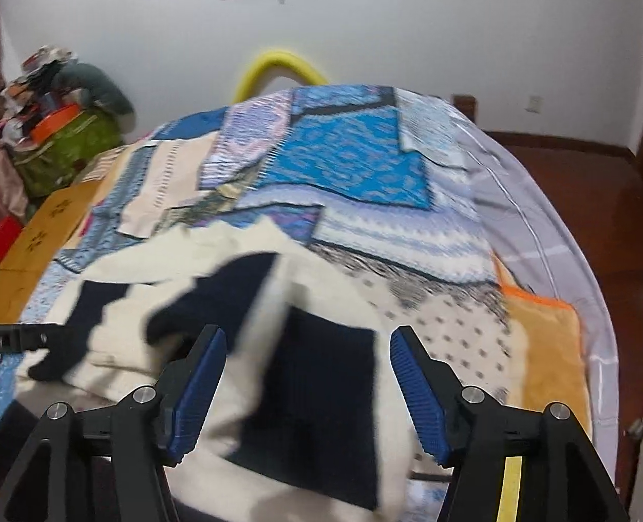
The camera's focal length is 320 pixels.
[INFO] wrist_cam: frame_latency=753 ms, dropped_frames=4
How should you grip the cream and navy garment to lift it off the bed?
Gently pinch a fold of fabric
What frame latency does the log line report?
The log line reports a frame latency of 753 ms.
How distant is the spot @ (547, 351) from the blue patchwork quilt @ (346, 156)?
~416 millimetres
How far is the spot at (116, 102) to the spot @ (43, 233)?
~1068 millimetres
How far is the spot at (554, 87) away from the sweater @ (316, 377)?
~1785 millimetres
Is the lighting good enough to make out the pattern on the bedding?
Yes, it's lit well enough
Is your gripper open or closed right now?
Your gripper is open.
